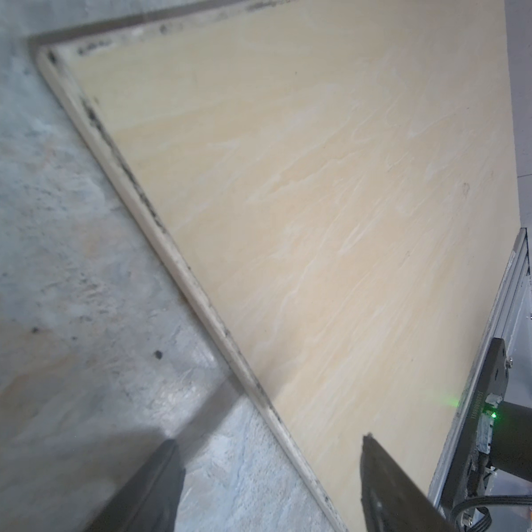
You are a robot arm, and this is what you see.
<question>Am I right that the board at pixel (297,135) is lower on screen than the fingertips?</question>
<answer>No.</answer>
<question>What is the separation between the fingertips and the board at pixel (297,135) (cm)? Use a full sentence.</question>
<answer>The board at pixel (297,135) is located 10.2 cm from the end effector's fingertips.</answer>
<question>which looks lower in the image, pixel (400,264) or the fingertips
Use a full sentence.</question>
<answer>The fingertips are lower in the image.</answer>
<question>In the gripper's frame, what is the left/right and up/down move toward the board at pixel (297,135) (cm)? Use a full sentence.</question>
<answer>To line the gripper up with the board at pixel (297,135) in its own frame, it should move 0.9 cm right and 8.2 cm up.</answer>
